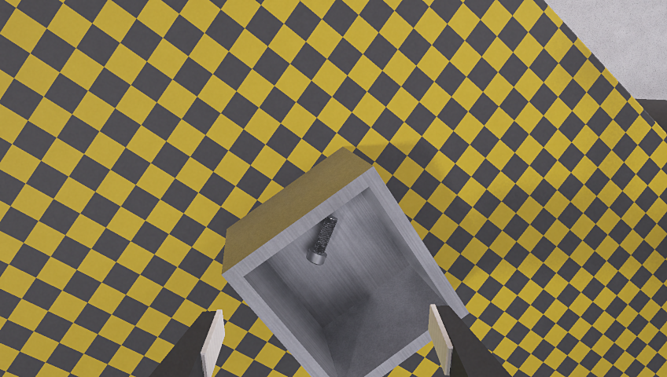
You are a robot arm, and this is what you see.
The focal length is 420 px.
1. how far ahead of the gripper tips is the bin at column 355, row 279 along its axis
about 11.3 cm
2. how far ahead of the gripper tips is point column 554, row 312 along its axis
about 14.0 cm
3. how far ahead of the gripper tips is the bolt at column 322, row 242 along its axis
about 10.3 cm
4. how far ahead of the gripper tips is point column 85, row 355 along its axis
about 8.2 cm
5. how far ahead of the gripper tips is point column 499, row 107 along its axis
about 14.4 cm
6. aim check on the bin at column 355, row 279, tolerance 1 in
no
